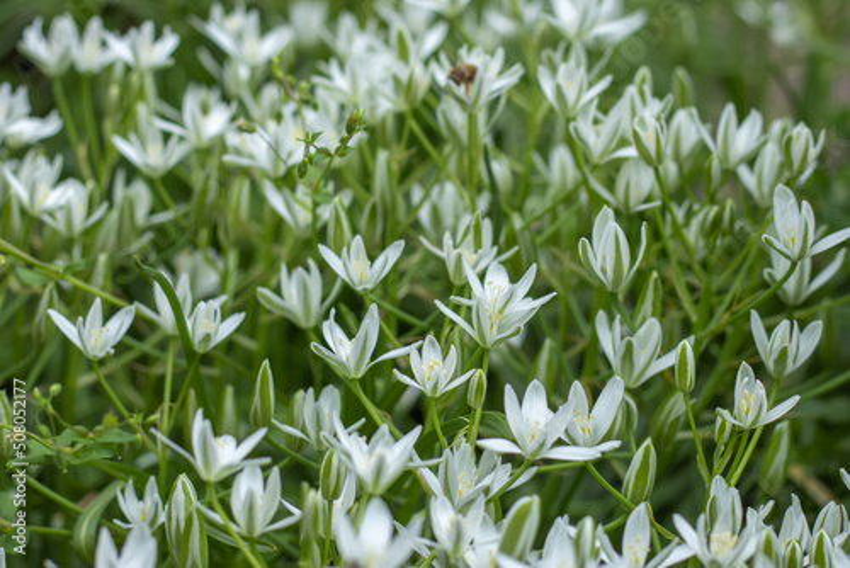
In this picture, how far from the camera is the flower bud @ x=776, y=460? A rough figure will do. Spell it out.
Forty-six centimetres.
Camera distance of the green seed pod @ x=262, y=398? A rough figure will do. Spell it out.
Forty-three centimetres.
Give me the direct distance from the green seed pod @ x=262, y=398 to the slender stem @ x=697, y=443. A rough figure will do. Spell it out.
Thirteen centimetres.
